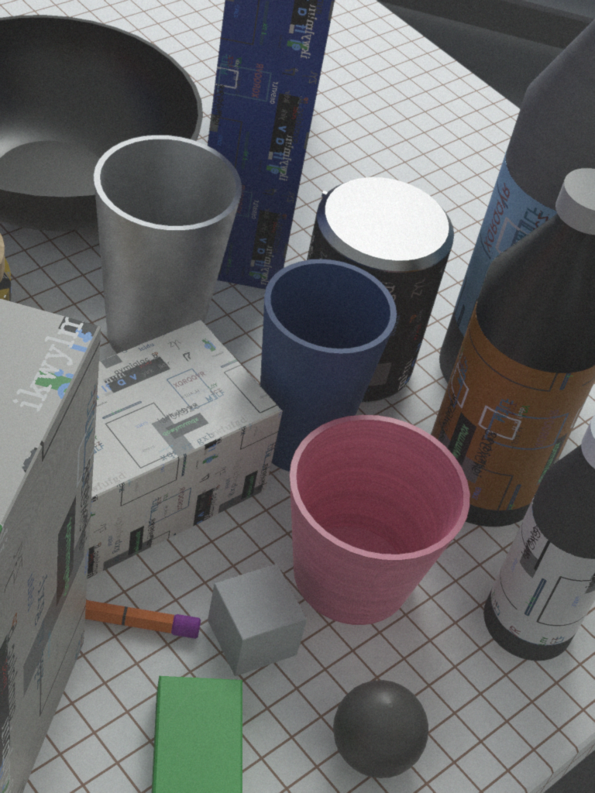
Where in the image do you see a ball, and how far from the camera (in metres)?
[380,729], 0.571 metres

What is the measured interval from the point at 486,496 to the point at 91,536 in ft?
0.68

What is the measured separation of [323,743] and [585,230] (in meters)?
0.26

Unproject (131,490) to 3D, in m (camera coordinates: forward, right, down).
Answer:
(0.614, -0.078, 0.044)

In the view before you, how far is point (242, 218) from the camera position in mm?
764

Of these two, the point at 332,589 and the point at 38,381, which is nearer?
the point at 38,381

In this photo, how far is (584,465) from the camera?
0.57 m

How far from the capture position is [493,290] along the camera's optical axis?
2.016 feet

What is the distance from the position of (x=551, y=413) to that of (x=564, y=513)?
0.07 m

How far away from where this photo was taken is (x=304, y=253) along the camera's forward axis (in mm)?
831

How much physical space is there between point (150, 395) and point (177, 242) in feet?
0.26

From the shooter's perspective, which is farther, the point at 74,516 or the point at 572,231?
the point at 572,231

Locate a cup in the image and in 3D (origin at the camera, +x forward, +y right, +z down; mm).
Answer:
(326,320), at (694, 15, -40)

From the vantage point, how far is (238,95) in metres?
0.70

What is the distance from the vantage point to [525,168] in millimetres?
653

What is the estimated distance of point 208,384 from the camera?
25.79 inches

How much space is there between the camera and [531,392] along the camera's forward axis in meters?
0.63

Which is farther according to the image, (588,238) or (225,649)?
(225,649)

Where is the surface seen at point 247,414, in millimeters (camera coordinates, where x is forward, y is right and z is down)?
(646, -24, 9)
